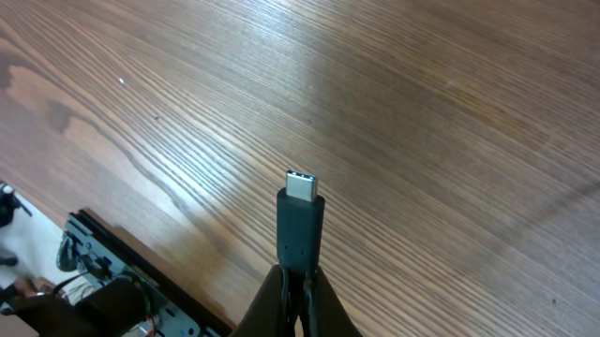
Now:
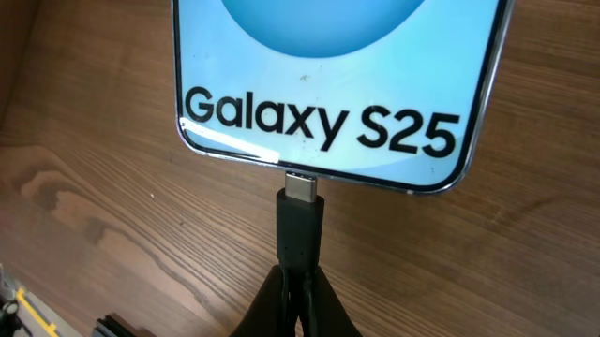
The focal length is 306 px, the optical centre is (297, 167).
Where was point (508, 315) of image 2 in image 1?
[523, 259]
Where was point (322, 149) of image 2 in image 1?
moved
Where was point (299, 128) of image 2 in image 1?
moved
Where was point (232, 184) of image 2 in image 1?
[218, 75]
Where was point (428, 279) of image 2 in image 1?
[440, 211]
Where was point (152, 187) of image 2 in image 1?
[121, 70]
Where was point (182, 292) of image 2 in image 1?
[158, 194]
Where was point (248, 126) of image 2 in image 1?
moved
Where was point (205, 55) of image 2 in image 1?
out of view
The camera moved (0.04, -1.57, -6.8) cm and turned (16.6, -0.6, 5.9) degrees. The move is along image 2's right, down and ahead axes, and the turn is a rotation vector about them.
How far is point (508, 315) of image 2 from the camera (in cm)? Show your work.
Same point in image 1: (523, 259)
Lens distortion: small
Without the rotation = (523, 259) rotated by (-16.6, 0.6, -5.9) degrees = (573, 340)
Parallax in x = 573 - 508 = 65 px
Pixels from centre = 573 - 297 = 276 px
Depth = (focal length · move right - pixels from centre · move ahead) / parallax = (306 · 0.04 - 276 · (-6.8)) / 65 = (12.24 - (-1876.8)) / 65 = 1889.04 / 65 = 29.1 cm
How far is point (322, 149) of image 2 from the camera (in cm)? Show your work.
Same point in image 1: it moved, so can't triangulate
Depth by eye ≈ 6.8 cm
